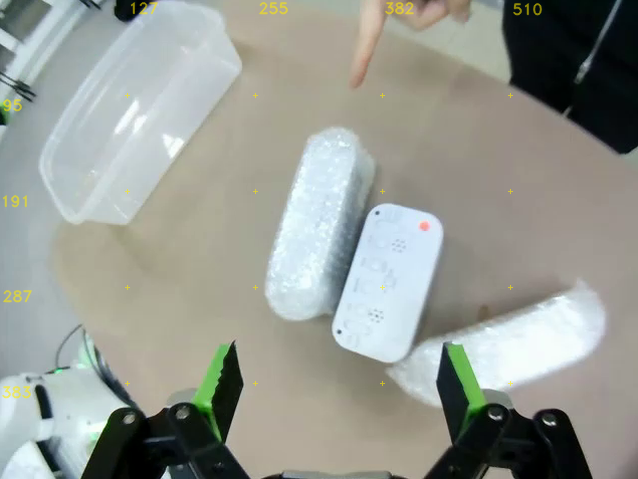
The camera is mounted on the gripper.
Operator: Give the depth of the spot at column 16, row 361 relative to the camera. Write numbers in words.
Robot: One hundred seventy-nine centimetres
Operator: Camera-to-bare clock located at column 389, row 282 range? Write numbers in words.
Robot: Thirty-one centimetres
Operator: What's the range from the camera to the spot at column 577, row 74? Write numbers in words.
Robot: Thirty-six centimetres
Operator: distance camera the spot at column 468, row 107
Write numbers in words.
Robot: Thirty-seven centimetres
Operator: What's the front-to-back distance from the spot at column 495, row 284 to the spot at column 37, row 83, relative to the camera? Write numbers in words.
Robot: Two hundred twenty-one centimetres
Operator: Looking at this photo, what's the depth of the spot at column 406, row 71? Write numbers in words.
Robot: Forty centimetres
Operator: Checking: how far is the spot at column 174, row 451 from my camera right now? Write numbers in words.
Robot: Ten centimetres
